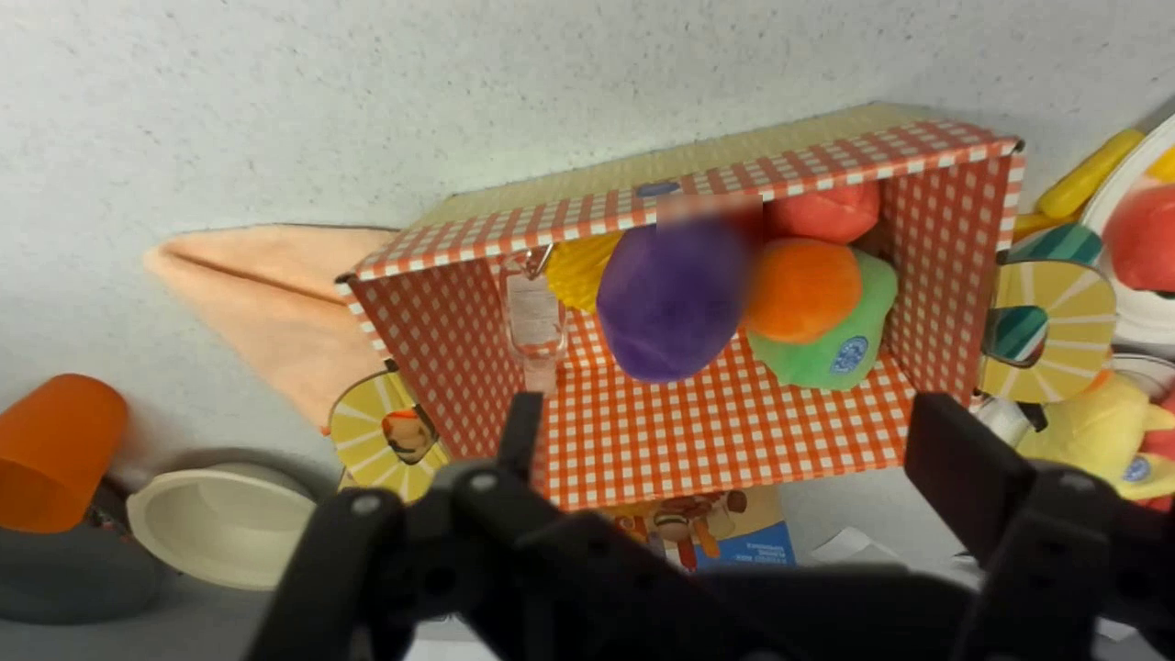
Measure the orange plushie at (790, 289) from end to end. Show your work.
True size ≈ 4.8 cm
Edge pixels: (751, 282), (858, 302)
Size in the image = √((858 − 751)² + (302 − 282)²) = 109 px
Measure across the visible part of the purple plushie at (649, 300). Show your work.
True size ≈ 6.3 cm
Edge pixels: (597, 300), (744, 300)
Size in the image = 744 − 597 = 147 px
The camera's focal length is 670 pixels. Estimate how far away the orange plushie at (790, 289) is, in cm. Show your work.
Distance from the camera = focal length × true size / size in the image = 670 × 4.8 / 109 = 29.5 cm
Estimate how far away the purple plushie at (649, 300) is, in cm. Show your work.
Distance from the camera = focal length × true size / size in the image = 670 × 6.3 / 147 = 28.7 cm
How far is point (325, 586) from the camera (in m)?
0.091
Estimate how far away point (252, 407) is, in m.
0.478
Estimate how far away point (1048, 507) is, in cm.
10.6
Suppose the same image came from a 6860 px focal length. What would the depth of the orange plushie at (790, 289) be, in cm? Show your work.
Distance from the camera = focal length × true size / size in the image = 6860 × 4.8 / 109 = 302.1 cm
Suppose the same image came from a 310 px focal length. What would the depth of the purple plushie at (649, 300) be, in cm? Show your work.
Distance from the camera = focal length × true size / size in the image = 310 × 6.3 / 147 = 13.3 cm
